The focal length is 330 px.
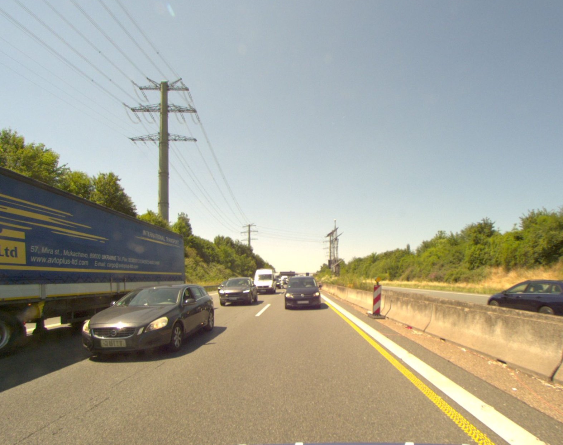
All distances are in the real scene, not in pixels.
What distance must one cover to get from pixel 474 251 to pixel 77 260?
5225cm

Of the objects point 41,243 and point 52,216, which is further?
point 52,216

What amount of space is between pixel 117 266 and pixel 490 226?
2120 inches

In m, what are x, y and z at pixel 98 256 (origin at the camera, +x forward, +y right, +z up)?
(10.43, -5.66, -1.11)

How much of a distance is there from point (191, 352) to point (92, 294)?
4.45m

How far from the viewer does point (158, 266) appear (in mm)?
14651

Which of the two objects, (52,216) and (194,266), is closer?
(52,216)

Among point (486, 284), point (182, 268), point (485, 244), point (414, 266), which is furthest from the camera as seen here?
point (414, 266)

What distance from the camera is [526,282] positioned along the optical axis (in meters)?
34.2

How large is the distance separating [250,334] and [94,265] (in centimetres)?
521

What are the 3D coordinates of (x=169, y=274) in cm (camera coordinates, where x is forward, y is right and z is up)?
(1579, -534, -254)

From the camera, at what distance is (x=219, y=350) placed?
7295 mm

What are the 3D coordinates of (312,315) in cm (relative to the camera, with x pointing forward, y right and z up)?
(1364, 138, -404)

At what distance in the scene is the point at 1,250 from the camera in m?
7.16

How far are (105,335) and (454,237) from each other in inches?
2661

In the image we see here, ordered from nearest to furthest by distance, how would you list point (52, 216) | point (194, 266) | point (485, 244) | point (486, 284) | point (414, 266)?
1. point (52, 216)
2. point (486, 284)
3. point (485, 244)
4. point (194, 266)
5. point (414, 266)

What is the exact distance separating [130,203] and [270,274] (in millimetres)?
20269

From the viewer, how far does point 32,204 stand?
8205 millimetres

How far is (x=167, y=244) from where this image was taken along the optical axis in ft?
52.1

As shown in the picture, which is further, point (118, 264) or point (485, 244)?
point (485, 244)

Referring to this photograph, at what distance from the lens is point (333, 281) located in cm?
3057

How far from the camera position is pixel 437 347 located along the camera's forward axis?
6960 millimetres

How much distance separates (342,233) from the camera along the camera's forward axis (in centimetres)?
3233
